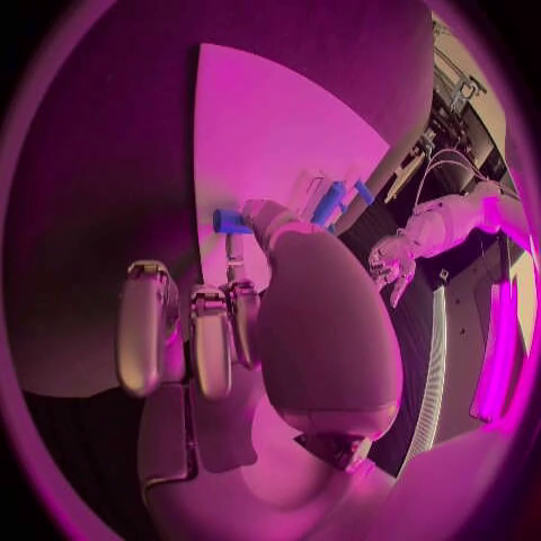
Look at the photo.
What distance is there between pixel column 188, row 117 and the board seen at column 260, row 125?
Answer:
About 47 mm, straight-line.
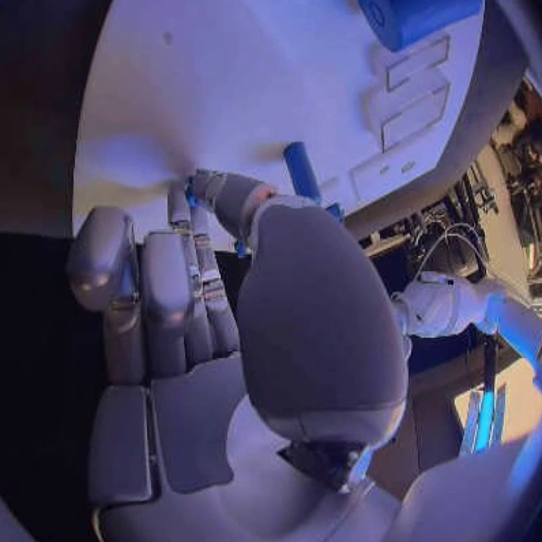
What distance is there between the blue peg seen at column 304, row 172 and pixel column 113, row 161?
Answer:
About 116 mm, straight-line.
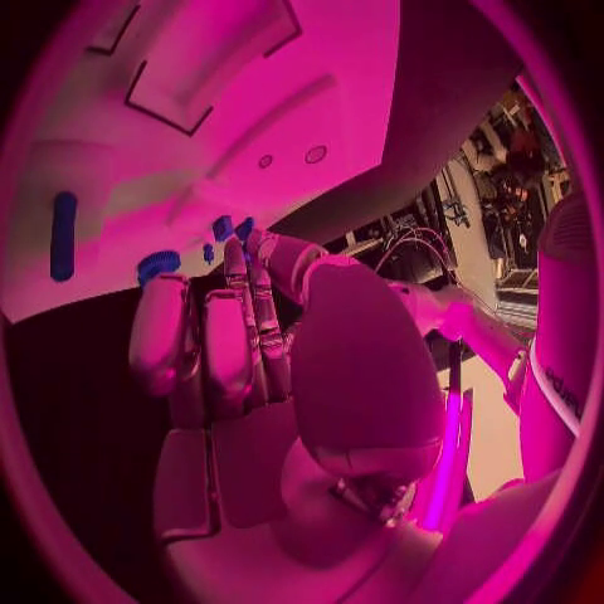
What distance is there between the board seen at column 190, row 151 and pixel column 318, row 155?
Answer:
About 117 mm, straight-line.
